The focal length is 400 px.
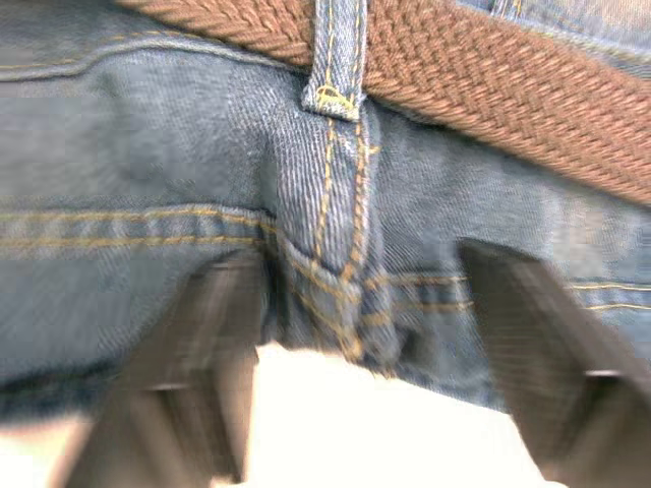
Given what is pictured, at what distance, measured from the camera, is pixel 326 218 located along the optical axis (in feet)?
0.31

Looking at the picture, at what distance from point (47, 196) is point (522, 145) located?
12.4cm

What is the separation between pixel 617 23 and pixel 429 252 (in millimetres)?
107

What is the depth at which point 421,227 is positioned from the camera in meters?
0.11

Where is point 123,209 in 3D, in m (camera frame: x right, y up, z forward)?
(-0.048, 0.007, 0.094)

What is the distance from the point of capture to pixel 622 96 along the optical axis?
0.387ft

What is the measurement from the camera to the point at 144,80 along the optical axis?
88 millimetres

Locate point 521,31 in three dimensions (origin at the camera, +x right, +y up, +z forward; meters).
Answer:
(0.055, 0.058, 0.110)

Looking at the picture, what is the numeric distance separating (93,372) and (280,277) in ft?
0.15

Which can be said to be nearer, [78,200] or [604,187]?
[78,200]

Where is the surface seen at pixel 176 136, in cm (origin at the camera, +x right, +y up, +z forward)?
(-3.5, 2.5, 9.4)

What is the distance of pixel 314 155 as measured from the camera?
94 mm

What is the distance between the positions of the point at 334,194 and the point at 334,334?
0.03m

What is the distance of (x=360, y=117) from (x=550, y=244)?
2.84 inches

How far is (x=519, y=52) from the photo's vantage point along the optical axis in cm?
10.7

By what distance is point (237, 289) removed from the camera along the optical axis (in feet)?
0.25

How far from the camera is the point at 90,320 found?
86 millimetres

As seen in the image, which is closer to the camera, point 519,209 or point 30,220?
point 30,220

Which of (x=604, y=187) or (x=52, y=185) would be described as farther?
(x=604, y=187)

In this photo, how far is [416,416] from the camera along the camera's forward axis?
110mm
